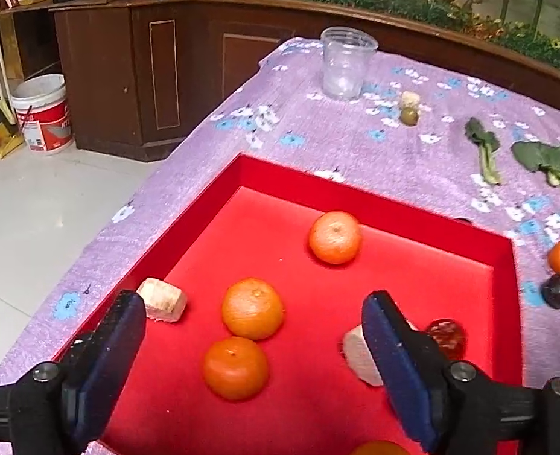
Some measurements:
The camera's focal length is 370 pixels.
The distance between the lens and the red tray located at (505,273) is 24.3 centimetres.
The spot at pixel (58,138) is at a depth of 156.7 centimetres.
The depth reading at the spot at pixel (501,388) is 7.2 centimetres.
